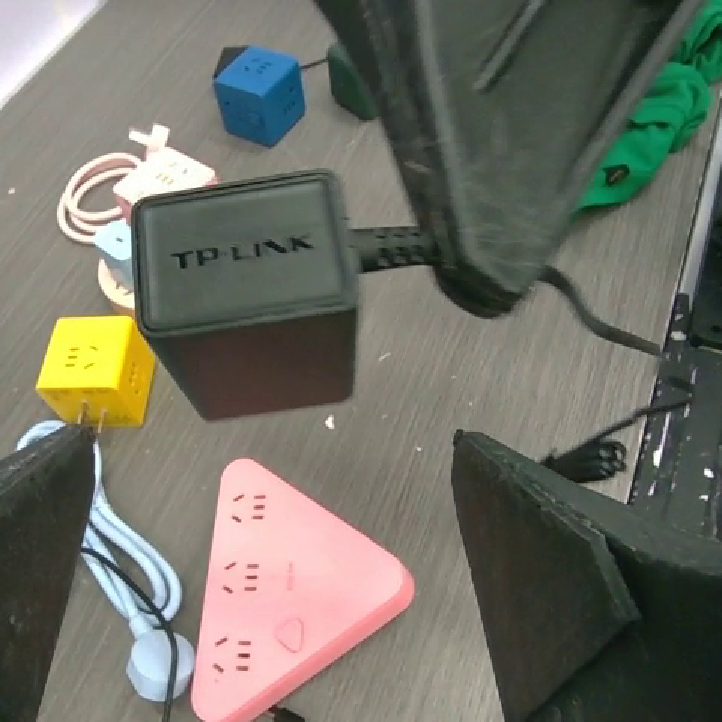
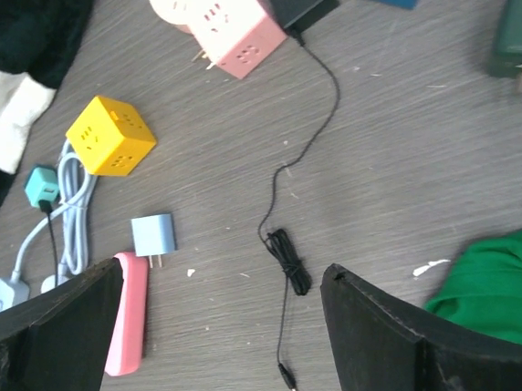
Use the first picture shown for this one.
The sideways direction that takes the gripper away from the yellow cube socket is right.
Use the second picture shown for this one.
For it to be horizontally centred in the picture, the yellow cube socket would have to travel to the right.
